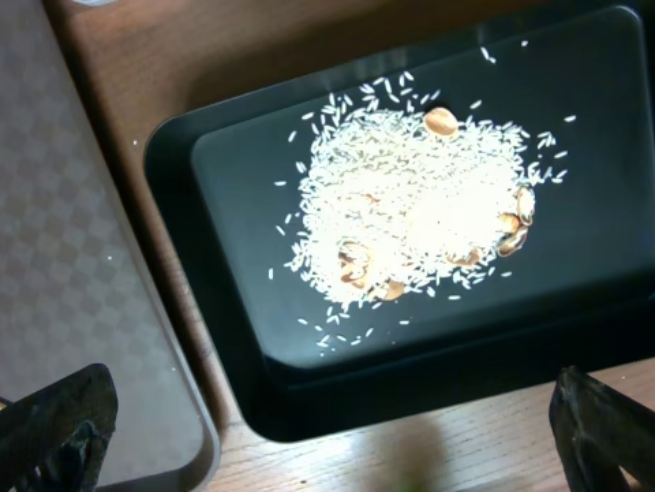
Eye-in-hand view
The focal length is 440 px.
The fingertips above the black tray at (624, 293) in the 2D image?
No
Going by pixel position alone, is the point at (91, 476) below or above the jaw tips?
Below
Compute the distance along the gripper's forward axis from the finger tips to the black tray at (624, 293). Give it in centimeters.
15.5 centimeters
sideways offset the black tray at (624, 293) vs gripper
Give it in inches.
Right by 6.9 inches
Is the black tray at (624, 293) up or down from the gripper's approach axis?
Down
